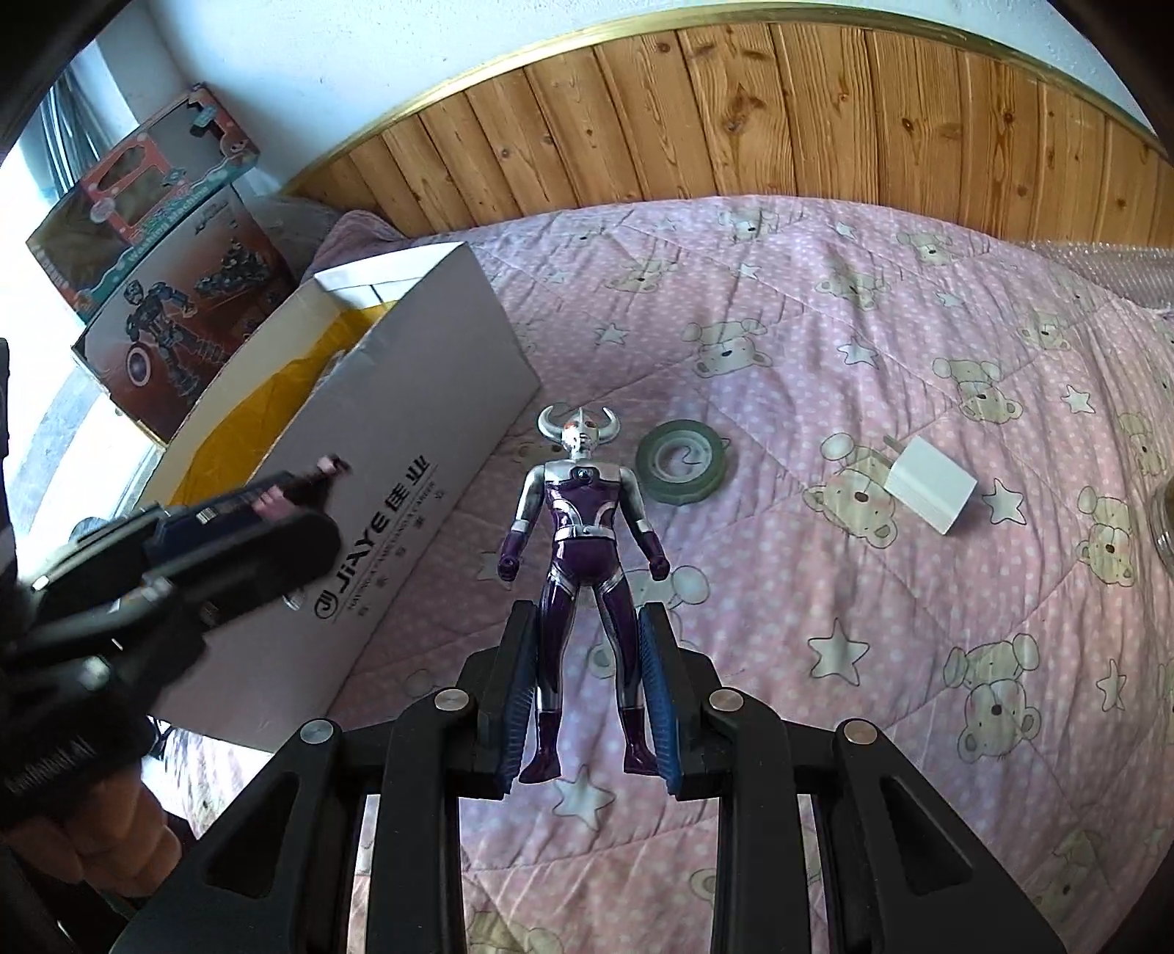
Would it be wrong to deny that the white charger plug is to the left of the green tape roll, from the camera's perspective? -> No
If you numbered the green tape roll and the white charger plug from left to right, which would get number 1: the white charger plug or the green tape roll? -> The green tape roll
